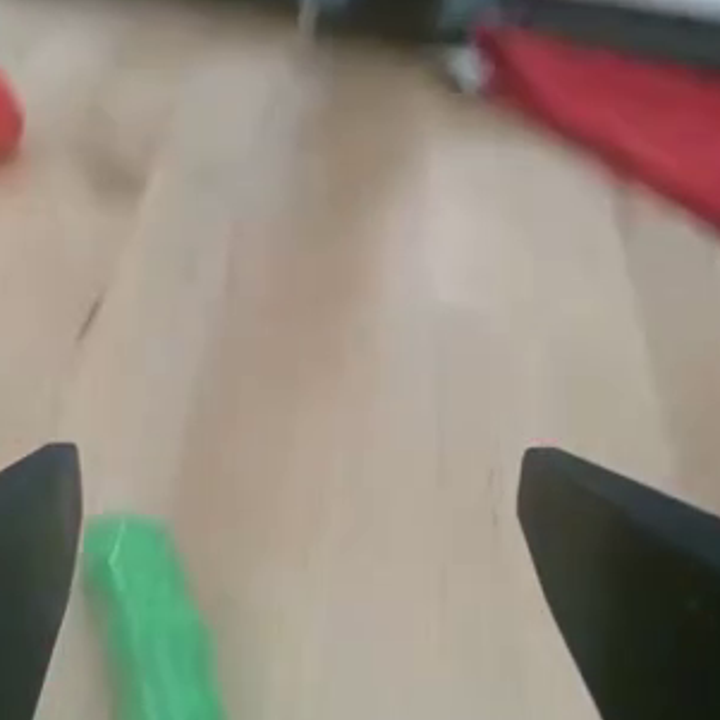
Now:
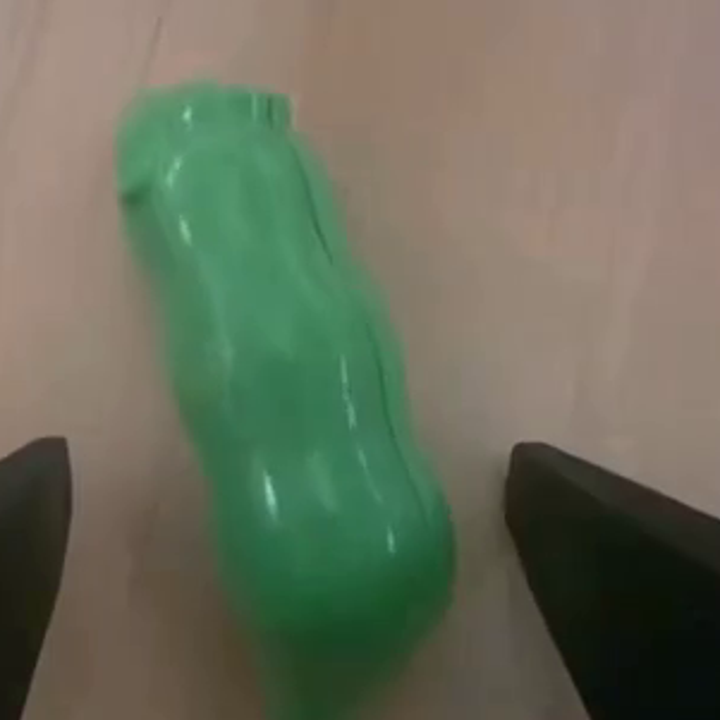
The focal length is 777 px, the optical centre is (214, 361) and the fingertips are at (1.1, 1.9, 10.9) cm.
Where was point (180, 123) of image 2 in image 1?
[119, 531]
